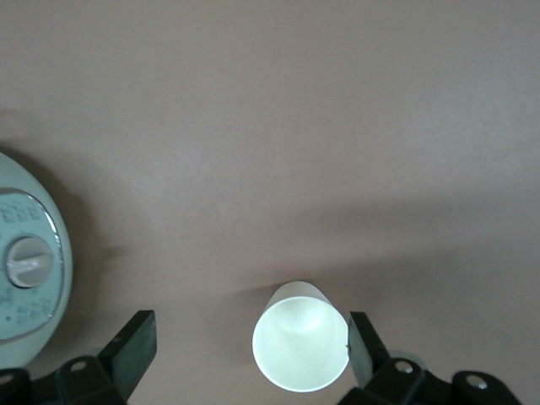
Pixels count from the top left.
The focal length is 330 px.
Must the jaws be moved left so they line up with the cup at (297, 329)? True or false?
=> false
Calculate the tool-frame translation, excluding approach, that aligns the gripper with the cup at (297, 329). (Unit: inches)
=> right: 1.4; down: 3.1
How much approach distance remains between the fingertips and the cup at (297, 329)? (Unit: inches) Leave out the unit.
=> 6.4
